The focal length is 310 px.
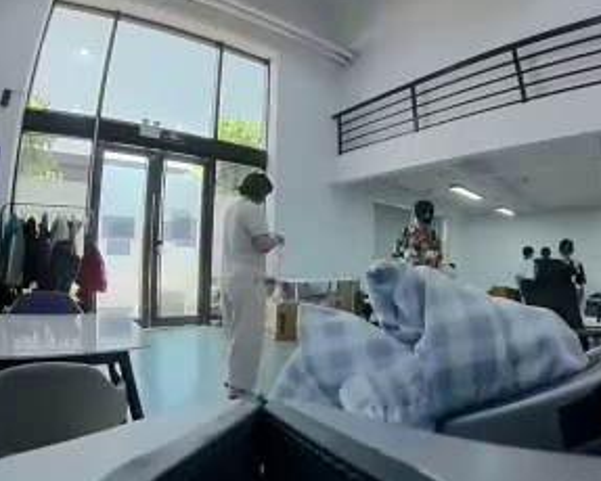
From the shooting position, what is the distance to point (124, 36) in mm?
3468

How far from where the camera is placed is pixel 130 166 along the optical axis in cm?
356.1

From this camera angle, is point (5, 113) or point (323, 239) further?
point (323, 239)

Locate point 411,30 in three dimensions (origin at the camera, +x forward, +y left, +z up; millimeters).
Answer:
(4106, -1677, 3044)

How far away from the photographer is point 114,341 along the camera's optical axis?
949mm

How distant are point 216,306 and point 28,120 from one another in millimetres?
3373

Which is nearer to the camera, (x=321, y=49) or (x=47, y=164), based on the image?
(x=47, y=164)

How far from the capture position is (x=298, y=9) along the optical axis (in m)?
4.605

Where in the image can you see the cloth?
(430, 348)

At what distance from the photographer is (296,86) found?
487.5 cm

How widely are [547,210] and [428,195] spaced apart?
2235mm

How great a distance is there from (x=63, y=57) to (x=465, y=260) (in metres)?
7.433

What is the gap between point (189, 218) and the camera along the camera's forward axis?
4.037 m

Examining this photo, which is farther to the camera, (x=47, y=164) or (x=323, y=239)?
(x=323, y=239)

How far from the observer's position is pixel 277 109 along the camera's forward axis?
4636 mm

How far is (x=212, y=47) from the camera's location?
428.7 centimetres

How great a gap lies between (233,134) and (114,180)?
6.089 feet

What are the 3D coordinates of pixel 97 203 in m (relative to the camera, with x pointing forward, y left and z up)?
(3.285, 2.391, 0.453)
